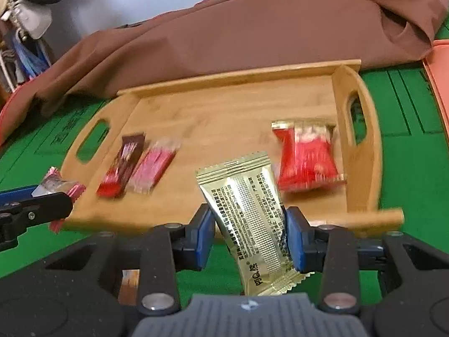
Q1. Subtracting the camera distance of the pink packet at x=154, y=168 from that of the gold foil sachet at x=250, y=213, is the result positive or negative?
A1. negative

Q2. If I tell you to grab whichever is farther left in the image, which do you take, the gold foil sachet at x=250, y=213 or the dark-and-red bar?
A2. the dark-and-red bar

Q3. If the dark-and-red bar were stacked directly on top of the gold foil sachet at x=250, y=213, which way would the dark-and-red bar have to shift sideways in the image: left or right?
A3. right

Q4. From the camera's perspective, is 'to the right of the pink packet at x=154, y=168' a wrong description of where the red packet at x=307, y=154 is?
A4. no

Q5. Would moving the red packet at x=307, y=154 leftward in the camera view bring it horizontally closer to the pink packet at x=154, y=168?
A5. yes

